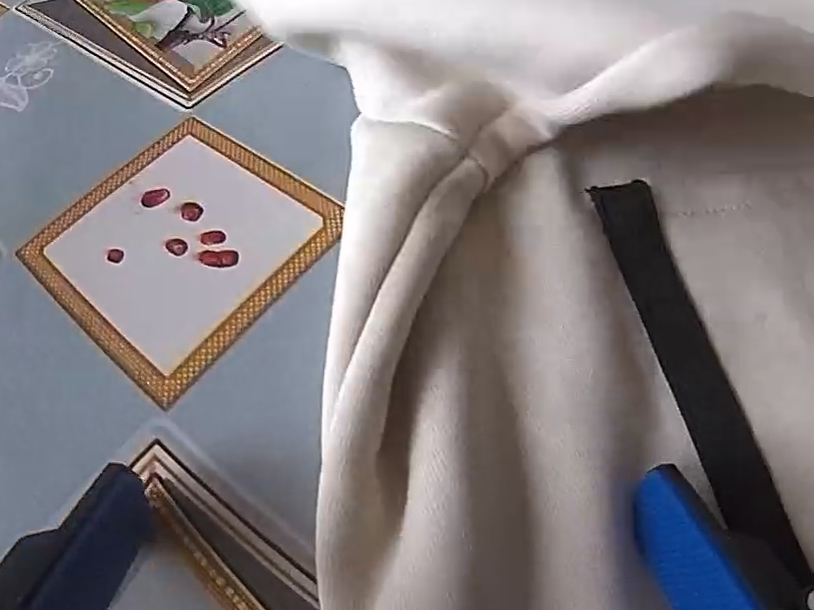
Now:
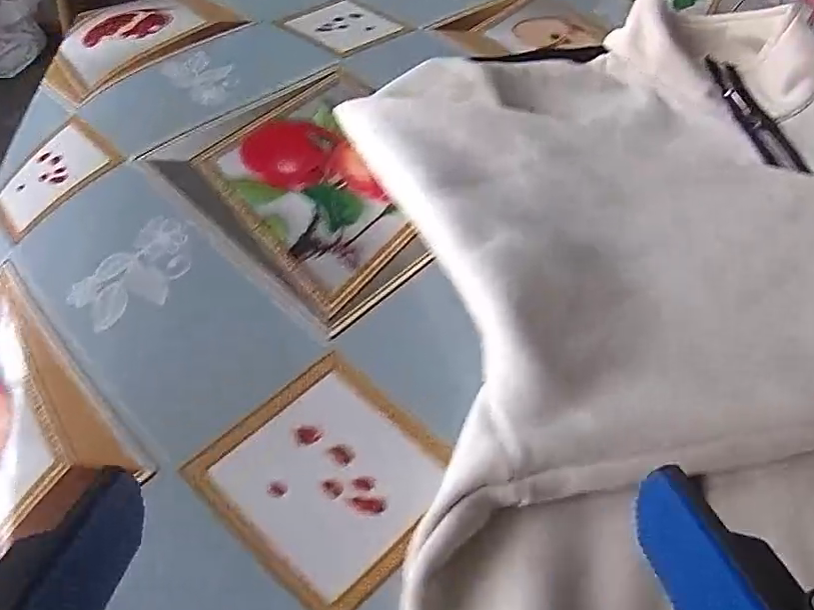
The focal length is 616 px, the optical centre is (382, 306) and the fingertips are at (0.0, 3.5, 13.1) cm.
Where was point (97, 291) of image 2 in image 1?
out of view
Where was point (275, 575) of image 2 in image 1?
[105, 350]
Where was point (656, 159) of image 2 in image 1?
out of view
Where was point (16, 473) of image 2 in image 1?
out of view
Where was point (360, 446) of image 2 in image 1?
[211, 200]
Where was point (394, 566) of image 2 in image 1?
[244, 326]
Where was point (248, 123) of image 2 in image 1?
out of view
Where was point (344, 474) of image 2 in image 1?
[191, 231]
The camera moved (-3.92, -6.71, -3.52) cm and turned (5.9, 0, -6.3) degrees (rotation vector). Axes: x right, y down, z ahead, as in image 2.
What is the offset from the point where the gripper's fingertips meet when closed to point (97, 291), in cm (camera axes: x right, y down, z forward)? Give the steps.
Same point in image 1: out of view, so can't triangulate
Depth by eye ≈ 24.0 cm
Right of the camera ≈ -12.0 cm
Down from the camera ≈ -0.6 cm
Offset = (right, down, depth) − fingertips = (-12.0, -0.6, 24.0) − (0.0, 3.5, 13.1) = (-12.0, -4.1, 10.9) cm
Between the fingers? no
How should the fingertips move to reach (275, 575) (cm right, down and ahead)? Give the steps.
Same point in image 1: (105, 350)
Lens distortion: too large to triangulate
Depth by eye ≈ 17.9 cm
Right of the camera ≈ -3.4 cm
Down from the camera ≈ 8.5 cm
Offset = (right, down, depth) − fingertips = (-3.4, 8.5, 17.9) − (0.0, 3.5, 13.1) = (-3.4, 5.0, 4.8) cm
Between the fingers? no
